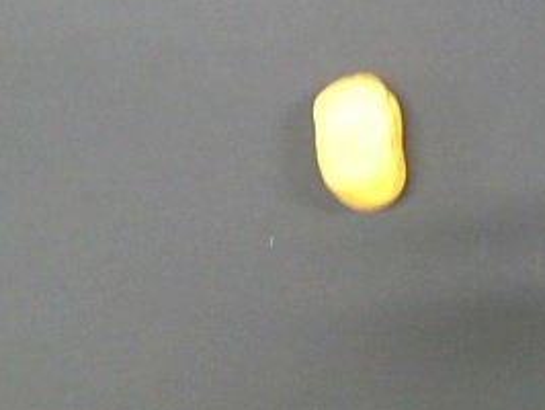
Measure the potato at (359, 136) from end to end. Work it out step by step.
Physical span ≈ 9.6 cm
Edge pixels: (355, 74), (365, 211)
Apparent span = √((365 - 355)² + (211 - 74)²) = 137 px
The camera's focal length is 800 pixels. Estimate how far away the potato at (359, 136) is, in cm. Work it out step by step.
Distance = focal length · physical span / apparent span = 800 · 9.6 / 137 = 56.1 cm
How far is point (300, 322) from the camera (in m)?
0.61
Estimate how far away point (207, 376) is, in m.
0.62
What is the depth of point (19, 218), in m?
0.59
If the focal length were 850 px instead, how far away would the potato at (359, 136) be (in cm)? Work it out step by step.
Distance = focal length · physical span / apparent span = 850 · 9.6 / 137 = 59.6 cm
